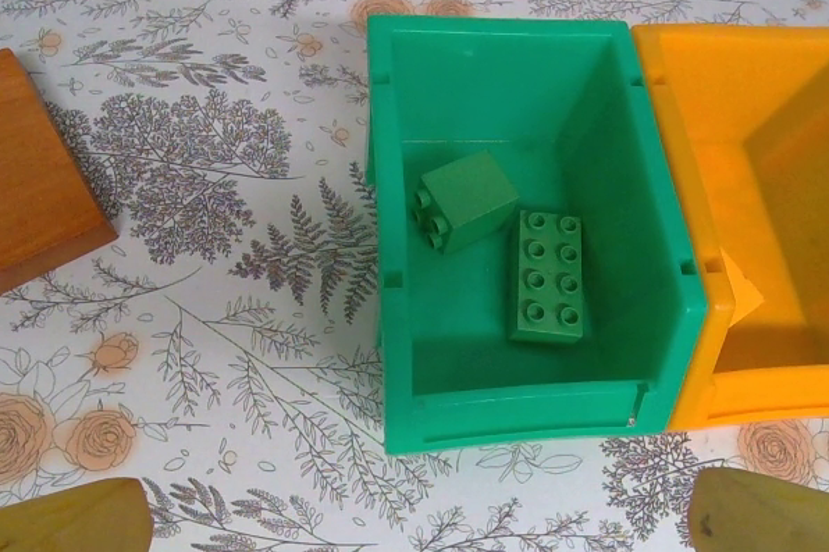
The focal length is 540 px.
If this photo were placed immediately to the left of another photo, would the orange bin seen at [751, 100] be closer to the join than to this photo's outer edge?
yes
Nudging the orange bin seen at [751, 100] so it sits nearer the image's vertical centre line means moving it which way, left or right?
left
